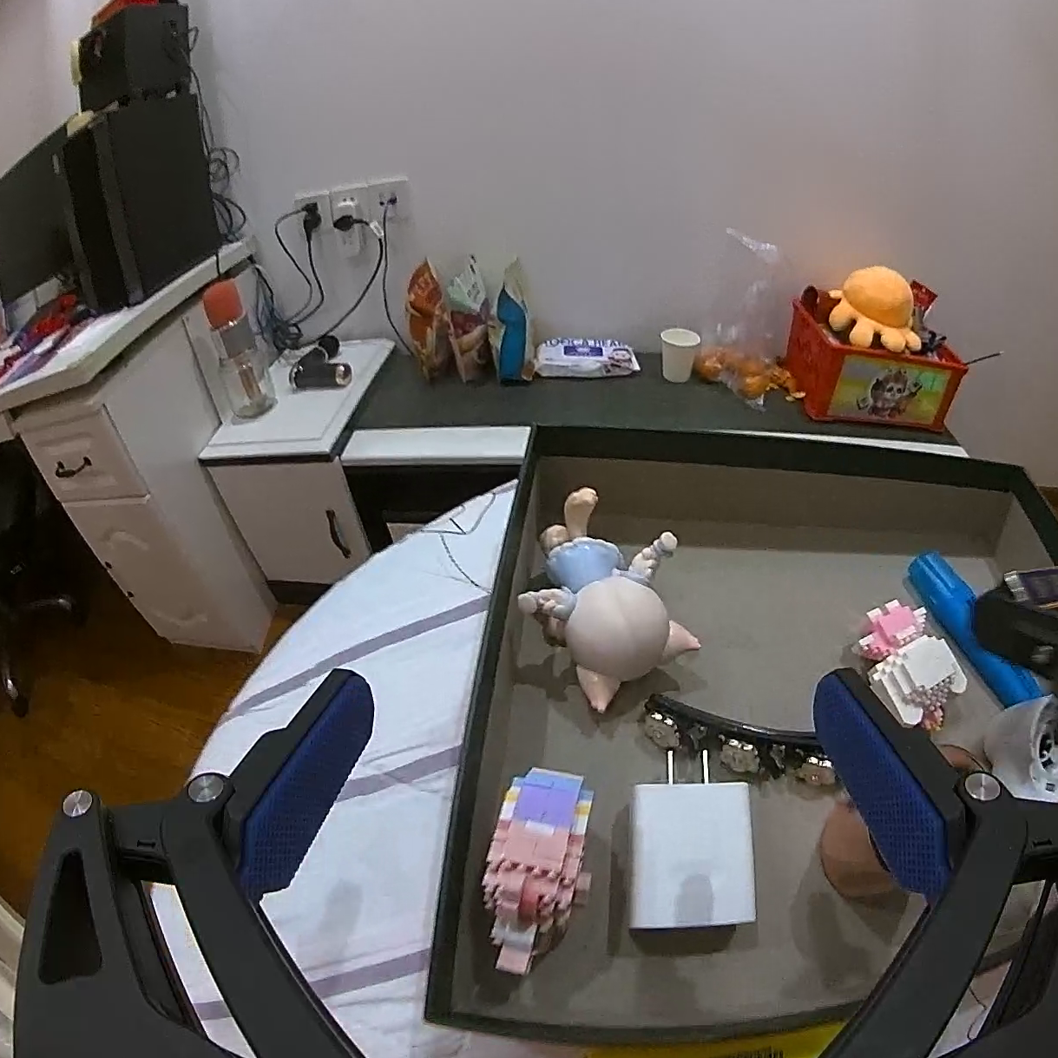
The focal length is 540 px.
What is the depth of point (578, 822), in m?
0.128
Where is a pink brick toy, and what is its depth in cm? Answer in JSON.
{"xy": [537, 860], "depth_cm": 11.5}
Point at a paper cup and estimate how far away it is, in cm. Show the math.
Location: (680, 352)
Edge pixels: (680, 327), (680, 383)
Size in the image = 383 - 327 = 56 px
Actual size: about 11.0 cm
Distance from the camera = focal length * actual size / size in the image = 540 * 11.0 / 56 = 106.1 cm
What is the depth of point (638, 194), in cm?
86.2
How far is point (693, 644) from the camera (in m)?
0.201
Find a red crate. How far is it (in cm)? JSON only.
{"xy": [876, 374], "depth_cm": 86.1}
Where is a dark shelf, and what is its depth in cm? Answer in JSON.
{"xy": [602, 400], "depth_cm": 94.7}
